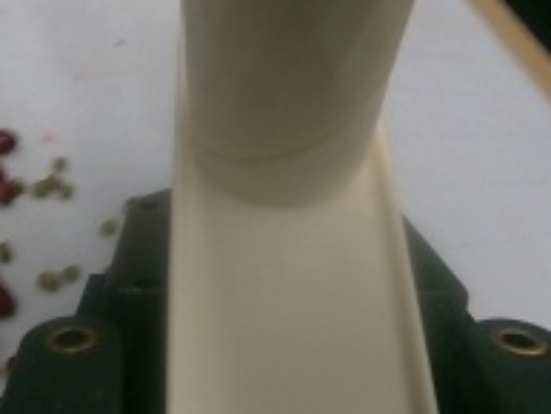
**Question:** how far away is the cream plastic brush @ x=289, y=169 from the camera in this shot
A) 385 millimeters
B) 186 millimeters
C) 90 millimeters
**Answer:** C

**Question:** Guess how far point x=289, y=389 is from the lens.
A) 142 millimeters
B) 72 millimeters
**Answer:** B

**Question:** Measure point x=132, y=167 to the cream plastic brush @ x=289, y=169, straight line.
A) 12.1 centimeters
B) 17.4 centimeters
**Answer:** A

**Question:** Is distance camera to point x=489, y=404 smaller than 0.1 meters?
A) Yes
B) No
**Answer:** A

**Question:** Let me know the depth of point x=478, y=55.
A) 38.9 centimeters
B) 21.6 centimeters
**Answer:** A

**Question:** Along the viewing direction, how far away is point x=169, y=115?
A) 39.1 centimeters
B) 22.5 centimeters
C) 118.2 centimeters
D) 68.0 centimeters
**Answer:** B

